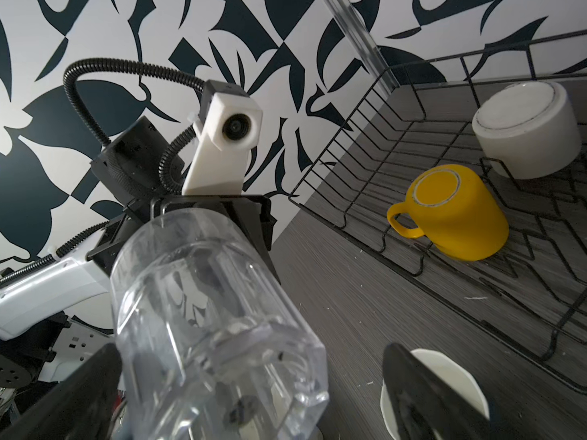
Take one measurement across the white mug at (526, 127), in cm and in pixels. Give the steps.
True span ≈ 11.0 cm
Endpoints: (510, 85), (544, 176)
Apparent span = √((544 − 510)² + (176 − 85)²) = 97 px
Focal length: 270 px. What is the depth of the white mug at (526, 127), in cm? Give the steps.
Distance = focal length × true span ÷ apparent span = 270 × 11.0 ÷ 97 = 30.6 cm
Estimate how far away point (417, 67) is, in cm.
63.0
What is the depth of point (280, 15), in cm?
61.6
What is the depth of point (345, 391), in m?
0.391
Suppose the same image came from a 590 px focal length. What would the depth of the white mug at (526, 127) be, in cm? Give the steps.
Distance = focal length × true span ÷ apparent span = 590 × 11.0 ÷ 97 = 66.9 cm
